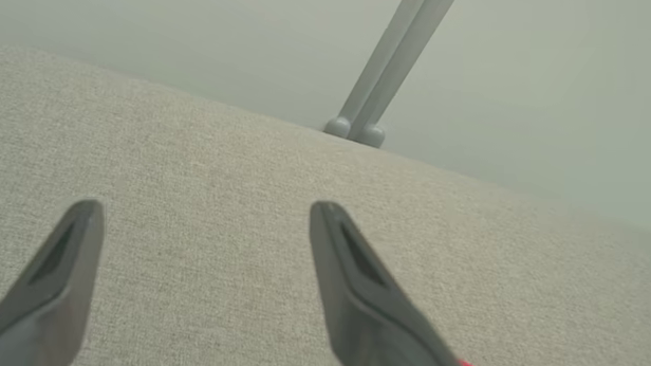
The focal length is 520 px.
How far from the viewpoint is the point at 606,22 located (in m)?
0.739

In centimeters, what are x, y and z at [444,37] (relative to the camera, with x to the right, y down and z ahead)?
(14.3, -18.1, 70.4)

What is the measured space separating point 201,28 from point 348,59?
0.193m

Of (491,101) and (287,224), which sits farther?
(491,101)

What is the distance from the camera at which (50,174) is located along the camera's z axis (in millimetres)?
288

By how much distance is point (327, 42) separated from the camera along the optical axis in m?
0.674

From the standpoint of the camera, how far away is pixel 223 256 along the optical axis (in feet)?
0.995

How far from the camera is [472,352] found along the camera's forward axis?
34.1cm

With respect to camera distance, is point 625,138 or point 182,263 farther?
point 625,138

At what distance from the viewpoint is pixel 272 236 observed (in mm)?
337

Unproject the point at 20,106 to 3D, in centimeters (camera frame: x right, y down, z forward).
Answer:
(-21.0, -5.5, 32.5)

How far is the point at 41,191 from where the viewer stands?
275 millimetres

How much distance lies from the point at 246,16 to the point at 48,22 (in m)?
0.248

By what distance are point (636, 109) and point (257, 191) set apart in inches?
26.62

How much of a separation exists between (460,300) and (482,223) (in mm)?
118

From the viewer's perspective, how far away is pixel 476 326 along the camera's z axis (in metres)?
0.361

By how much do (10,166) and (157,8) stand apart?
383mm

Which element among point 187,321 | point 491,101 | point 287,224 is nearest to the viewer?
point 187,321

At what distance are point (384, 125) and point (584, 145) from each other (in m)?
0.308

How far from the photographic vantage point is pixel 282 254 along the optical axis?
0.329 metres

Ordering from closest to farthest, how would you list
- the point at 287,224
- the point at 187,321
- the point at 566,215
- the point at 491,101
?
the point at 187,321 < the point at 287,224 < the point at 566,215 < the point at 491,101

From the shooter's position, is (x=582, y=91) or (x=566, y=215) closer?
(x=566, y=215)

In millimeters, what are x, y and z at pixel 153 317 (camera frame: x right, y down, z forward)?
(-85, 69, 250)
